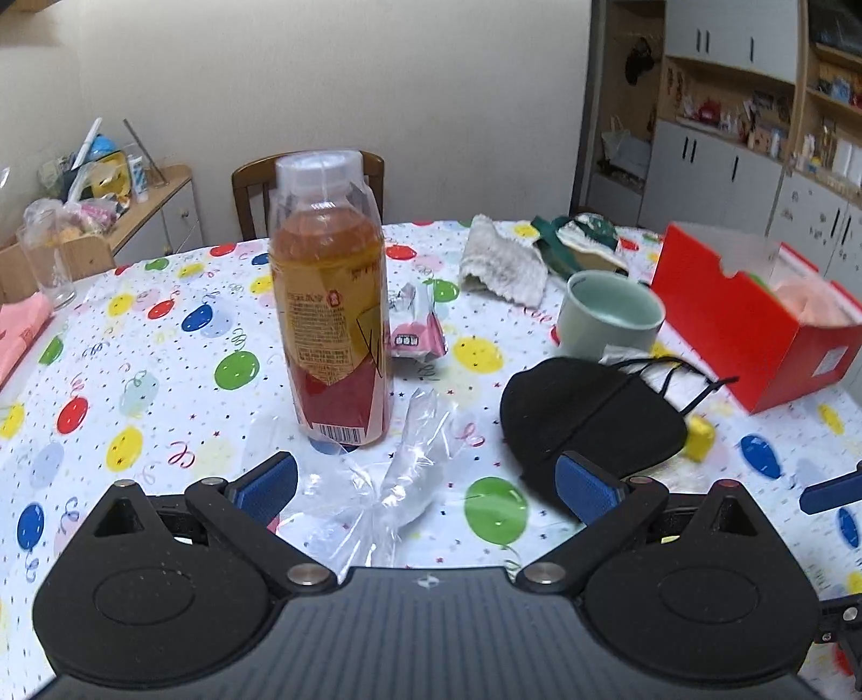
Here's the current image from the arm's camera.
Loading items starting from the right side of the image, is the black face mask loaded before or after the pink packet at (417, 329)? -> Before
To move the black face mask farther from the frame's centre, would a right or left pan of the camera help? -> Left
